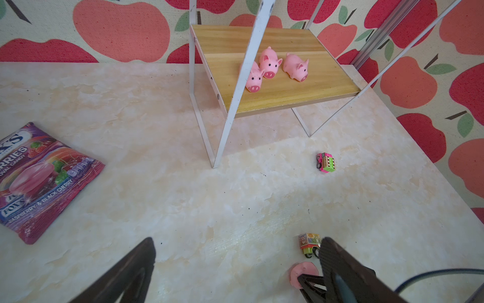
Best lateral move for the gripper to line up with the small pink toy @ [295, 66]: right.
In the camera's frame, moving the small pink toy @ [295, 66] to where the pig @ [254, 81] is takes 3 inches to the left, 1 inch down and 2 inches back.
